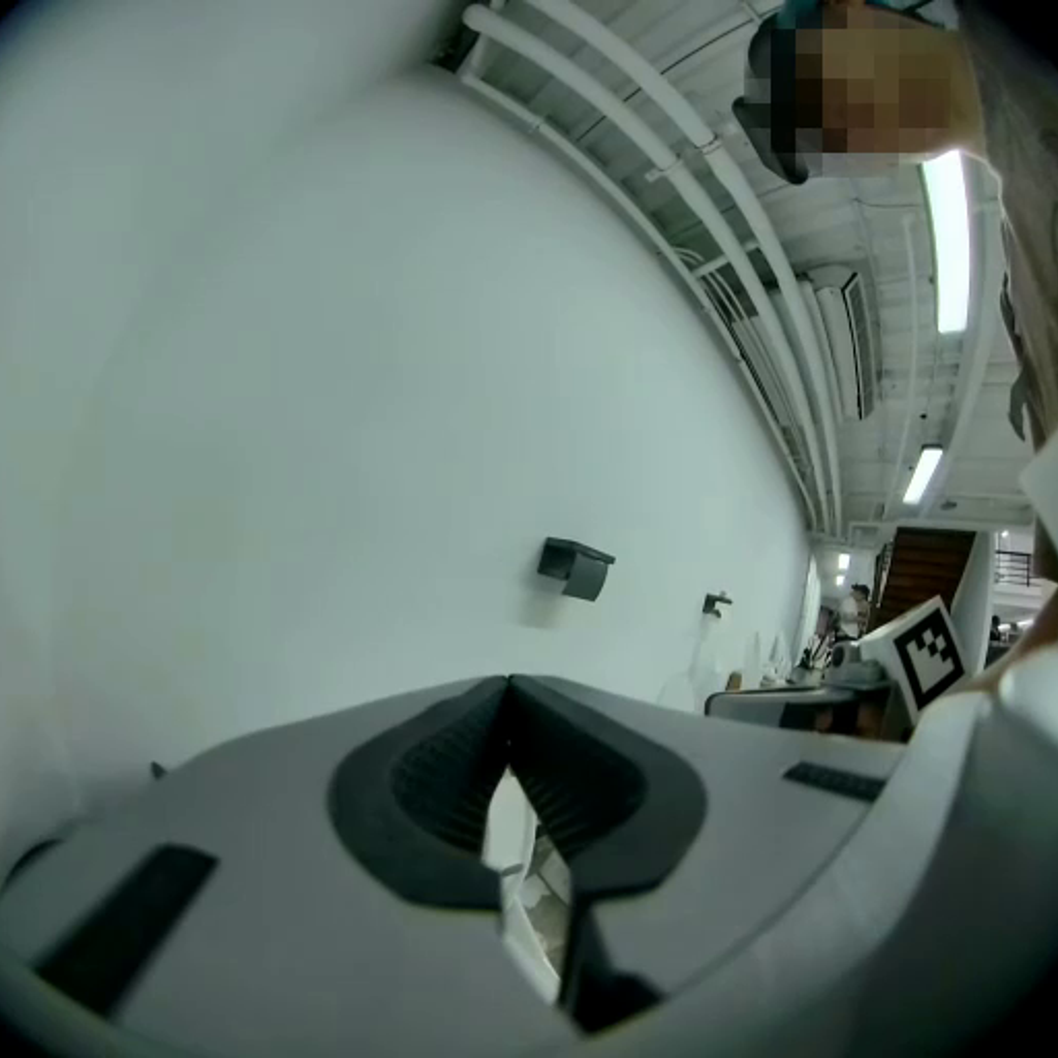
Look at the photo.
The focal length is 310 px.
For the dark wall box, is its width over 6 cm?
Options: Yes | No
Yes

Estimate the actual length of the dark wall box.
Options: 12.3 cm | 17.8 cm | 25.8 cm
17.8 cm

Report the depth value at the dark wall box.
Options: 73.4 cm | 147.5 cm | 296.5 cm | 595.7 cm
73.4 cm

